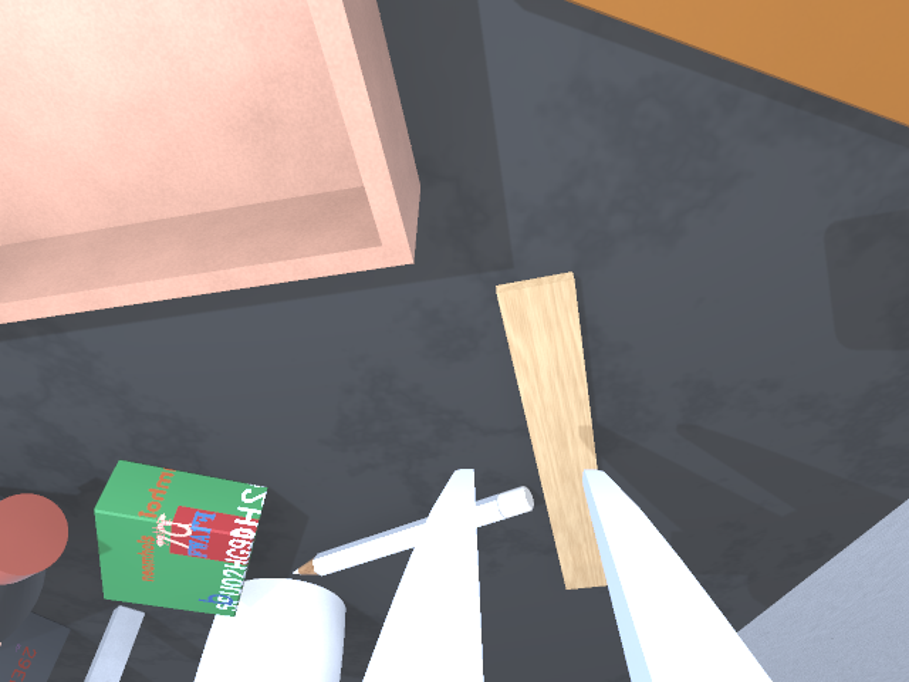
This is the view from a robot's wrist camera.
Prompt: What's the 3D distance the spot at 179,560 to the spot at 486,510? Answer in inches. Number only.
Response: 5.3

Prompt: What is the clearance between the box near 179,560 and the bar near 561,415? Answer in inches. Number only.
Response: 4.6

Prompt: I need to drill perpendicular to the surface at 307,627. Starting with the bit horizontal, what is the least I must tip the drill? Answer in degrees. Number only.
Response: 2

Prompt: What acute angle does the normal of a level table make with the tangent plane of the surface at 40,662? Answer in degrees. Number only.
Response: 0

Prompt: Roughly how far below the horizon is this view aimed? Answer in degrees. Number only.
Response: 47

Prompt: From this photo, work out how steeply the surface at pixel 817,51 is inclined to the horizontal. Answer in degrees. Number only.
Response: 0

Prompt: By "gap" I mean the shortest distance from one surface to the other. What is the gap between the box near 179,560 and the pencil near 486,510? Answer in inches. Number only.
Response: 0.9

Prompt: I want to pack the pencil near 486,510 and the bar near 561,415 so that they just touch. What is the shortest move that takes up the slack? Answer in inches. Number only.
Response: 0.2

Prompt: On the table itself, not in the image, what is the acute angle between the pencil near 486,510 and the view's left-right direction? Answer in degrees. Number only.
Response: 31

